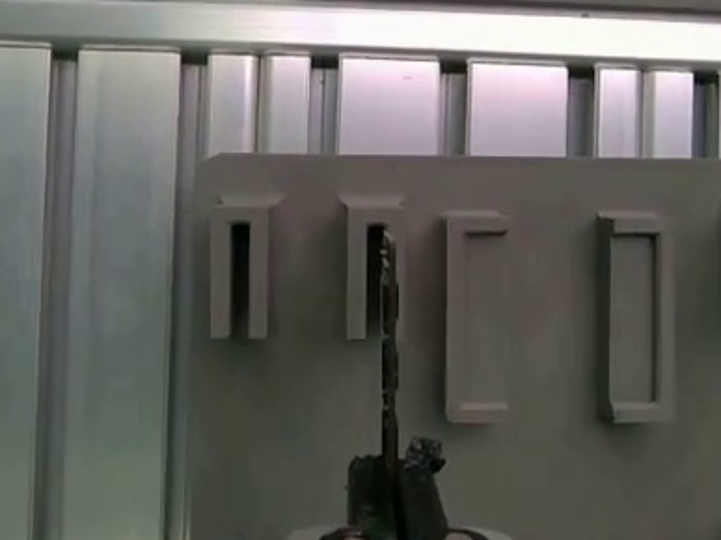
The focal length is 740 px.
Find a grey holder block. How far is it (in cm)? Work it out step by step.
Pixel: (634, 326)
Endpoints: (635, 213), (635, 423)
Size in the image = 423 - 213 = 210 px
Actual size ≈ 5.9 cm
Depth = focal length × actual size / size in the image = 740 × 5.9 / 210 = 20.8 cm
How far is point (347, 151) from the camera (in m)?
0.223
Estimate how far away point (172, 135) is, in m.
0.223
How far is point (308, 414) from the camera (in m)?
0.217
